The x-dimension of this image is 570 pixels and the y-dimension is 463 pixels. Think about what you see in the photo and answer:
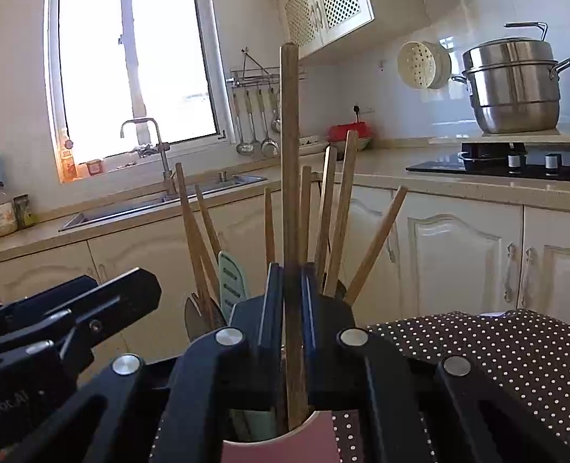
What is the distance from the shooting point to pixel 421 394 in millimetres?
70

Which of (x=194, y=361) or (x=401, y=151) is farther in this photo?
(x=401, y=151)

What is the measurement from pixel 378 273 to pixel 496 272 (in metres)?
0.477

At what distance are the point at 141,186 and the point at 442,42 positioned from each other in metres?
1.530

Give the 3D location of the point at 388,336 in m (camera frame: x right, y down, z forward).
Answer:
(0.121, 0.127, 0.366)

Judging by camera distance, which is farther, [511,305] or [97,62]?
[97,62]

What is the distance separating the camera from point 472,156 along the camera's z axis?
821 millimetres

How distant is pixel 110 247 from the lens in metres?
0.982

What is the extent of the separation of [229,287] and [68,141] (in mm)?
1605

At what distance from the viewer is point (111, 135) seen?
1479 millimetres

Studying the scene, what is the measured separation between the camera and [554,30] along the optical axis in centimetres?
65.6

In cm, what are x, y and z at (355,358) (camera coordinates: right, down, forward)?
(1.7, 3.2, 7.8)

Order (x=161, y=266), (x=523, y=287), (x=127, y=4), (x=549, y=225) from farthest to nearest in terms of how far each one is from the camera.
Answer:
1. (x=127, y=4)
2. (x=161, y=266)
3. (x=523, y=287)
4. (x=549, y=225)

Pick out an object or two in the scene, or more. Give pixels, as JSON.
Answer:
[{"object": "dotted cloth", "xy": [559, 385]}]

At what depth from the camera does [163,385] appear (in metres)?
0.074

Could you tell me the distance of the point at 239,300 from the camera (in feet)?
0.682

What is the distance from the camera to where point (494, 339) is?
0.295 m

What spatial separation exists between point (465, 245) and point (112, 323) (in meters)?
0.762
